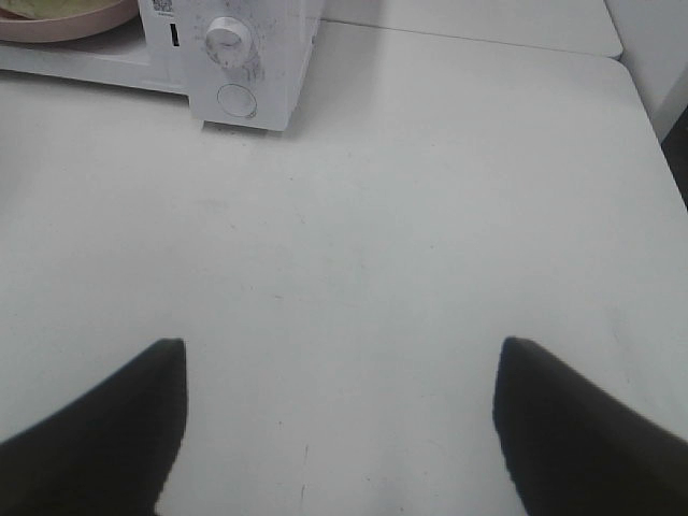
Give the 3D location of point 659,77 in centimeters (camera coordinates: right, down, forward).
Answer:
(35.7, -18.1, 61.4)

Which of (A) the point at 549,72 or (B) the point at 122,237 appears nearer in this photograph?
(B) the point at 122,237

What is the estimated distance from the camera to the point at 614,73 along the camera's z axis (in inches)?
26.00

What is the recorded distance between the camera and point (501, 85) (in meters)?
0.625

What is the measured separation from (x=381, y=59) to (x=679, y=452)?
0.614 metres

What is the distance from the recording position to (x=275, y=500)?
330 millimetres

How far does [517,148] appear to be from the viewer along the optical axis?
0.555 metres

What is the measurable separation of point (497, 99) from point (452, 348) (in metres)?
0.329

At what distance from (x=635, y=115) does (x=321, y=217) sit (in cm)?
39.2

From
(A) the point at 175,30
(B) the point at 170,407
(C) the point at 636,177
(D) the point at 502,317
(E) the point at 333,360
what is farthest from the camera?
(C) the point at 636,177

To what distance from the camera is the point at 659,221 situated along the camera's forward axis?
1.655 feet

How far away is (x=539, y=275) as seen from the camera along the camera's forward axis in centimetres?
45.2

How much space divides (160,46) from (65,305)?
23.4cm

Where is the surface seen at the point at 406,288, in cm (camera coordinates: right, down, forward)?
(5.1, 4.1, 43.2)

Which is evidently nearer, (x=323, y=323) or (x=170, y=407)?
(x=170, y=407)

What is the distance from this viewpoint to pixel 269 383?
1.230 ft

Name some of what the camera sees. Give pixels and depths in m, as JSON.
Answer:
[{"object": "table", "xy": [429, 216], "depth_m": 0.484}]

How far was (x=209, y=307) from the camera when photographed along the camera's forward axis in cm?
41.0
